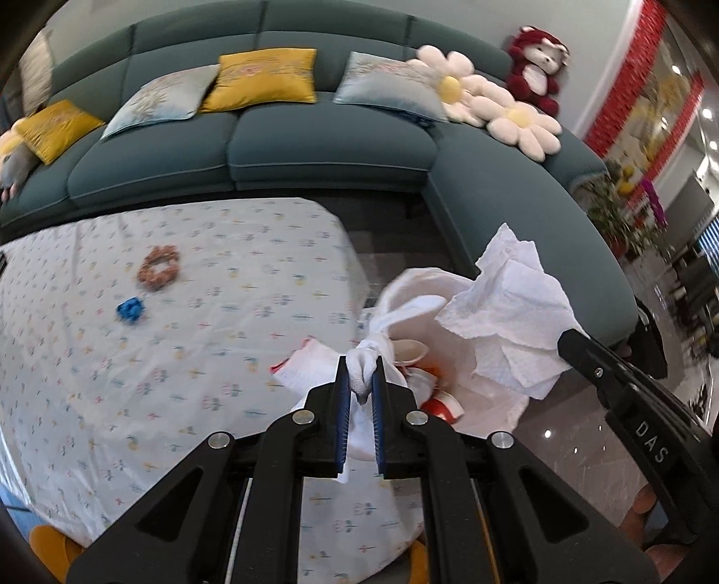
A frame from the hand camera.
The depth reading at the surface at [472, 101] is 1.06 m.
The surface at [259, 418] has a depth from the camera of 0.27 m.
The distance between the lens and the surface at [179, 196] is 0.78 m.
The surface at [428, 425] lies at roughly 0.08 m from the camera.
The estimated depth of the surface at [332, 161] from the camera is 0.81 m.
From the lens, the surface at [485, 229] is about 0.66 m away.
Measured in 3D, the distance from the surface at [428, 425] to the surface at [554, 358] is 0.12 m.
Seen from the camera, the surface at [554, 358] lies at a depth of 0.14 m.
